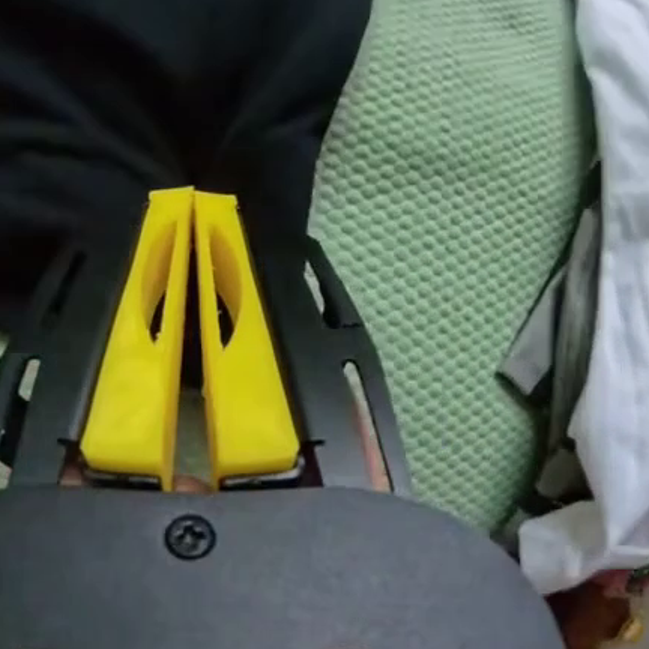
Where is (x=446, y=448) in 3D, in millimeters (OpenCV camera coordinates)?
(55, 56, 186)

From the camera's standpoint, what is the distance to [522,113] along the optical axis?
0.194 meters

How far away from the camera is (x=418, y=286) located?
179 mm

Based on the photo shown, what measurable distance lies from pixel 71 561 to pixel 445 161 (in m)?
0.192

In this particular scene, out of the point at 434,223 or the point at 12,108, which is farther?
the point at 434,223

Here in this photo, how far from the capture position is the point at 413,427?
0.594ft

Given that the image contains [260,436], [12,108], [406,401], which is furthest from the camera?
[406,401]

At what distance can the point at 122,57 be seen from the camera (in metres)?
0.121

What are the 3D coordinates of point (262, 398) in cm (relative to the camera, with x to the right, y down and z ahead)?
(-1.1, 1.3, 7.4)

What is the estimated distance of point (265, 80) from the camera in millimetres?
144

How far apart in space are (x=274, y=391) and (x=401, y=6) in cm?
19.9

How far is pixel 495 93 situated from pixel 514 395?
146mm

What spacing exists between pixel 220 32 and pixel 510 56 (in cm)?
16.3

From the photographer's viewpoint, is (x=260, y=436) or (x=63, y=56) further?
(x=63, y=56)

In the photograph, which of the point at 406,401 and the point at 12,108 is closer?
the point at 12,108

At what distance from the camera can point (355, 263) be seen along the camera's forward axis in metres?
0.170

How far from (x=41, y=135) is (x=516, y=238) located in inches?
8.42

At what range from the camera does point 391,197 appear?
17.4 centimetres

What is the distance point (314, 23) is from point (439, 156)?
8.1 centimetres

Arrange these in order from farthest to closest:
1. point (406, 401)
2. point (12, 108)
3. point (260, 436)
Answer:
point (406, 401) > point (12, 108) > point (260, 436)

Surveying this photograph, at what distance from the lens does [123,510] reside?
5.0cm

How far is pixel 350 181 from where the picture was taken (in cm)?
16.9

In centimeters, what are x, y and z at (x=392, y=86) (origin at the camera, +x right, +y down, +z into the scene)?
(3.6, -10.4, 17.0)
